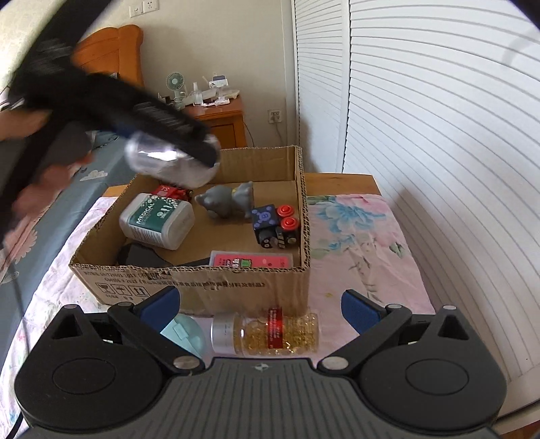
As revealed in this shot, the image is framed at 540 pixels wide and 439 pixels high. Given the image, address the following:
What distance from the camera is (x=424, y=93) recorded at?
32.1cm

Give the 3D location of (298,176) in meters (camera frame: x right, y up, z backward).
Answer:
(0.048, 0.073, -0.328)

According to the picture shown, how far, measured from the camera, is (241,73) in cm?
122.7

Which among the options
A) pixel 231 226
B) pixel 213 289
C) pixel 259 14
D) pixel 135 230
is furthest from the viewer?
pixel 259 14

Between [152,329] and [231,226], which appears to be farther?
[231,226]

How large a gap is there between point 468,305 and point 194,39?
1.56 meters

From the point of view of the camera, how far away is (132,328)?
6.9cm

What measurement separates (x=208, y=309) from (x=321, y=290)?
121 millimetres

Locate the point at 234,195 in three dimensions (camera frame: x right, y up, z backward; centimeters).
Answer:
(-3.6, 4.6, -32.0)

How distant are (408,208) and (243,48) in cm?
124.3

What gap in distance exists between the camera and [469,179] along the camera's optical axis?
0.885 feet

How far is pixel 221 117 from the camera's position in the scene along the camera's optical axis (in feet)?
3.34

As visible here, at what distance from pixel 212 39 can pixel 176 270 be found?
140.0cm

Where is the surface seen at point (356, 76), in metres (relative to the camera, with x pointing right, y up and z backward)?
(0.251, 0.409, -0.541)

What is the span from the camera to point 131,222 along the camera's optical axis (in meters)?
0.28

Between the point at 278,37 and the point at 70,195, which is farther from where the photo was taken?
the point at 278,37

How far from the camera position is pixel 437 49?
244mm

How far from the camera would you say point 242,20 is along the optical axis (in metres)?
1.01

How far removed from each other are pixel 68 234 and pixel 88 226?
0.25 metres

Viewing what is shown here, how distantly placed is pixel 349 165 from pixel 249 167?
1.471 feet

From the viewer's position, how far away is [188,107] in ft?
3.81

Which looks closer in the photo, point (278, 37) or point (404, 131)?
point (404, 131)

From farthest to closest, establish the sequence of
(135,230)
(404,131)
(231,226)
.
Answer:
(404,131) > (231,226) > (135,230)
